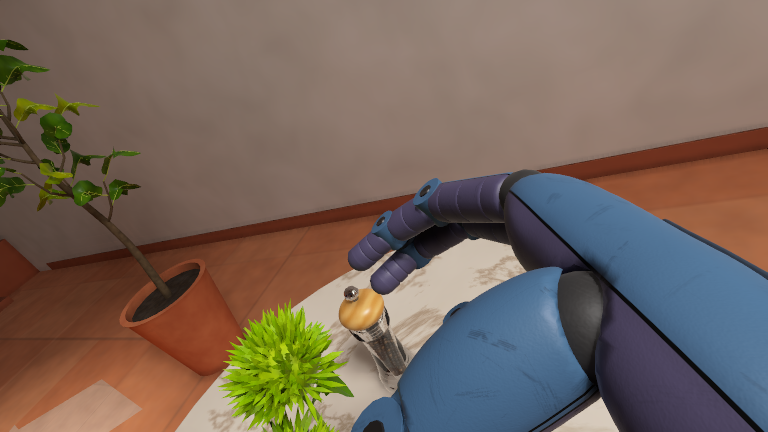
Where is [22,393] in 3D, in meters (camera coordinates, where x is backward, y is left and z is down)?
(-2.515, 2.139, 1.050)

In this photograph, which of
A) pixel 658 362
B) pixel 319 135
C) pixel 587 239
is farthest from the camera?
pixel 319 135

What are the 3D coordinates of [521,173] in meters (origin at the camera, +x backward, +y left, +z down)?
(-0.134, -0.043, -0.013)

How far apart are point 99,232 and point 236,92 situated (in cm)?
232.0

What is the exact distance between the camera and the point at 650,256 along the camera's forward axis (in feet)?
0.252

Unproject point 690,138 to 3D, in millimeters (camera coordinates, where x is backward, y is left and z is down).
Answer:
(-1701, -1227, -310)

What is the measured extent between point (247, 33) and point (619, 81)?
5.460ft

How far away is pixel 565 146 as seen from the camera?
74.25 inches

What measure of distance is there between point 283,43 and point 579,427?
79.82 inches

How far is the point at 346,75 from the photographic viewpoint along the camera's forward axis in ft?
6.621

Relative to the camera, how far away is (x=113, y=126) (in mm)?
2778

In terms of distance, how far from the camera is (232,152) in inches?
101.31

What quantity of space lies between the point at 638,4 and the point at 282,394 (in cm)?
180.1

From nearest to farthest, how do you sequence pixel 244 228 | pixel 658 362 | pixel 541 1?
pixel 658 362, pixel 541 1, pixel 244 228

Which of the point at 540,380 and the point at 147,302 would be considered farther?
the point at 147,302

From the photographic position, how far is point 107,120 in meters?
2.761

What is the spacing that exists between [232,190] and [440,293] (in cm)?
242.9

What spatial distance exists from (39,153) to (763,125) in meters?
4.374

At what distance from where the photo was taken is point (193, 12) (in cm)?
207.6

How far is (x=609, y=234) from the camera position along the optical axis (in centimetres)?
8.7

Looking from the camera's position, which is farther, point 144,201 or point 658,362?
point 144,201

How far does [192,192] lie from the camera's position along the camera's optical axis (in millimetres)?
2932

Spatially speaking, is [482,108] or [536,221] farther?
[482,108]
